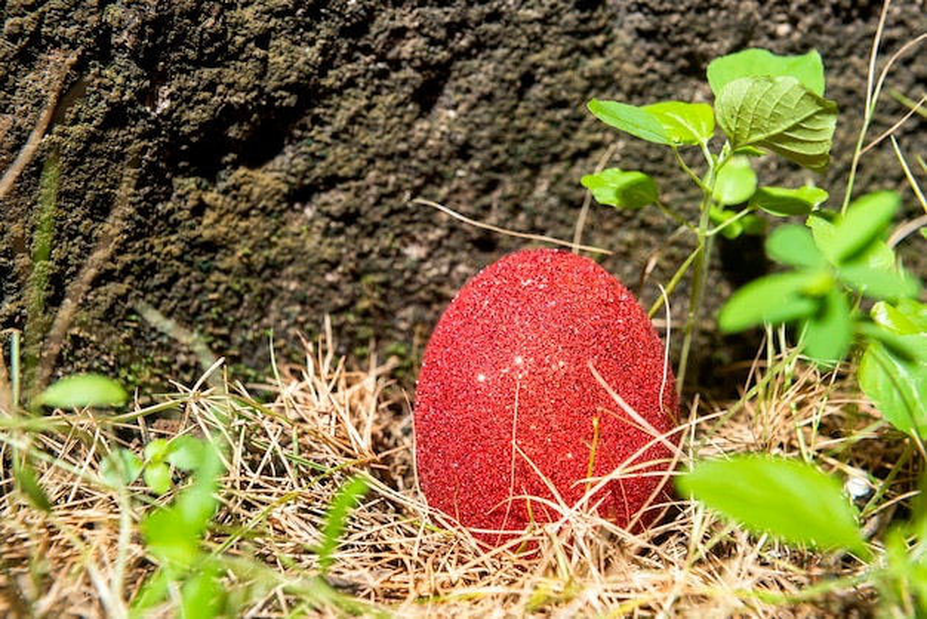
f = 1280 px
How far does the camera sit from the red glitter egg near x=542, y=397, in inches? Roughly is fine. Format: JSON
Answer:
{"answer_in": 10}
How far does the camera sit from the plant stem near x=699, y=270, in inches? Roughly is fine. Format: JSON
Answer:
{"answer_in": 11}
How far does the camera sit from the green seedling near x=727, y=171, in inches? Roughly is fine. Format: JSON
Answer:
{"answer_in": 11}
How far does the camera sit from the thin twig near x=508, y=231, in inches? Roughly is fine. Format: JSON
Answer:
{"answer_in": 12}
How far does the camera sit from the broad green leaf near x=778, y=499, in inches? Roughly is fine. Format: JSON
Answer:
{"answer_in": 8}
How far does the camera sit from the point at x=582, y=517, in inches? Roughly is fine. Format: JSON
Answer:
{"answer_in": 9}
